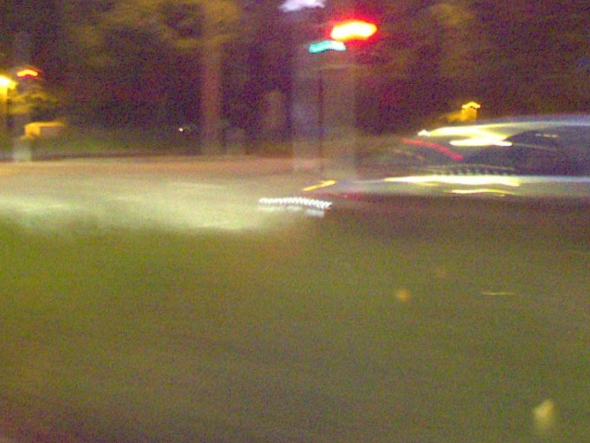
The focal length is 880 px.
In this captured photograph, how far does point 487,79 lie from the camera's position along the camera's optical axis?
176 ft

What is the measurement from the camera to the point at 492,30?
27202 mm

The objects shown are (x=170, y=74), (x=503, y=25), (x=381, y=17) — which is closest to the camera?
(x=503, y=25)

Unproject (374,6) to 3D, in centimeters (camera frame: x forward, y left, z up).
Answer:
(4768, -440, 1151)

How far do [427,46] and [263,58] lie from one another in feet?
33.4

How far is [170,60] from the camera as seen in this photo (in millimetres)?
39605

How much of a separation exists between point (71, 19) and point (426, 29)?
18.4 m

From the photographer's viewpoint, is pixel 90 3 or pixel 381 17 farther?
pixel 381 17

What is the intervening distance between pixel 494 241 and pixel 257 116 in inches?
2070

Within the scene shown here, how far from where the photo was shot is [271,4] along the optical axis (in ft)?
183

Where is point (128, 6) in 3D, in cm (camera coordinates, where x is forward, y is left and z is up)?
(3979, 764, 957)

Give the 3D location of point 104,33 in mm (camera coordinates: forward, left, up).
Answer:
(38716, 8449, 8138)

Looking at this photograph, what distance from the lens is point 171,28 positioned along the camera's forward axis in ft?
130

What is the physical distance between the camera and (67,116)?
47985mm

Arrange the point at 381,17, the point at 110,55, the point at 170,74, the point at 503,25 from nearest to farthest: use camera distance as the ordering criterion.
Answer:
the point at 503,25 < the point at 110,55 < the point at 170,74 < the point at 381,17

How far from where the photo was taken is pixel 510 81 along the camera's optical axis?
178 ft

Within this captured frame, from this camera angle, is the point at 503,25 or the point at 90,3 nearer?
the point at 503,25

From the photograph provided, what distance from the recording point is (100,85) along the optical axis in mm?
40422

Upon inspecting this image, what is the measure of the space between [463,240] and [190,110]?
163ft

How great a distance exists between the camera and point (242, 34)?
141 ft

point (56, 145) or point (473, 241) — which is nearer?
point (473, 241)

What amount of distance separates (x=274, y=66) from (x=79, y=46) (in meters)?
13.2

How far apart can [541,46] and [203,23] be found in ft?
55.7
